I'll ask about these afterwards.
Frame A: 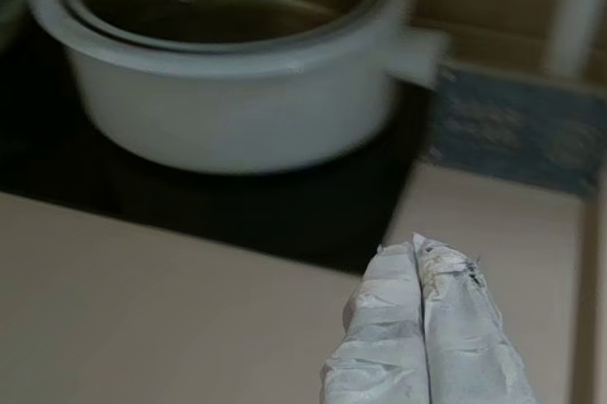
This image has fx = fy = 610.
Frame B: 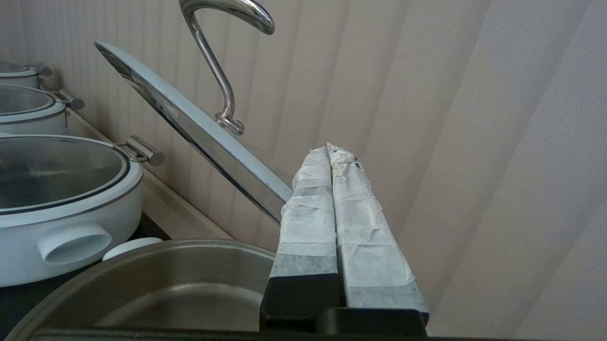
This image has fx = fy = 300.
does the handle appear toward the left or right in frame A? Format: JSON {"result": "right"}
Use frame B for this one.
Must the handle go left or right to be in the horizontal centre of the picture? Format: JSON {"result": "right"}
